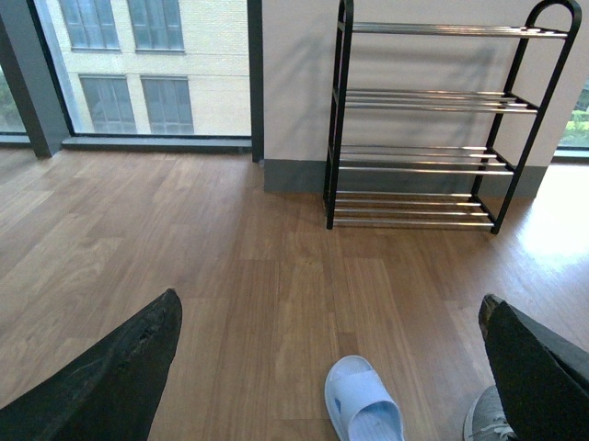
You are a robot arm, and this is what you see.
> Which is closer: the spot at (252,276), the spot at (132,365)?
the spot at (132,365)
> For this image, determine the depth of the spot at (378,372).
25.8 in
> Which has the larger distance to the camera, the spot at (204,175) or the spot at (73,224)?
the spot at (204,175)
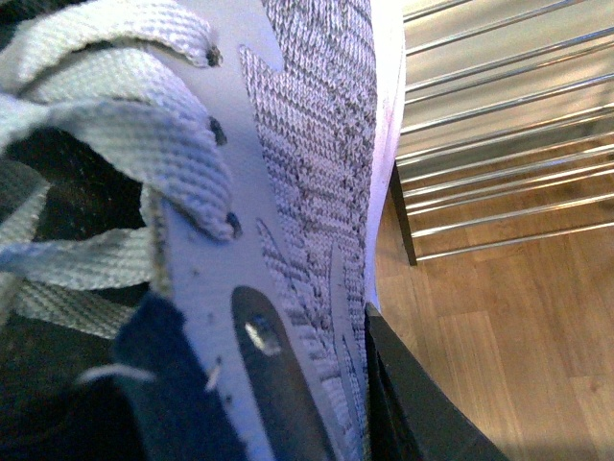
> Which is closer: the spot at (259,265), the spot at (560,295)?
the spot at (259,265)
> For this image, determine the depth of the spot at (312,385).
2.5 in
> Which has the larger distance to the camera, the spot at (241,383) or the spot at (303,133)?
the spot at (303,133)
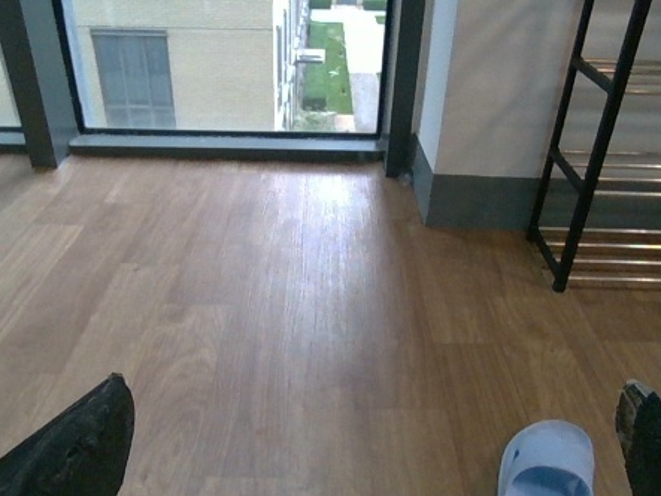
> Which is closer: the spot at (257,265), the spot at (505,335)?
the spot at (505,335)
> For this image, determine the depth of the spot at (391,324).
35.8 in
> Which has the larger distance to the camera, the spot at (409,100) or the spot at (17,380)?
the spot at (409,100)
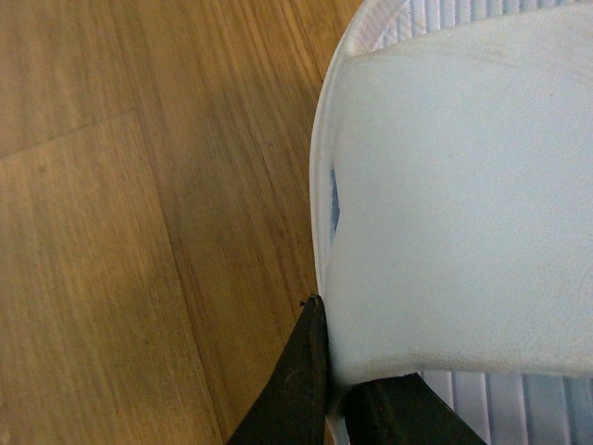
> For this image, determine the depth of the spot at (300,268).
6.5 in
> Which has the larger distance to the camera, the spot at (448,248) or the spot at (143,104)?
the spot at (143,104)
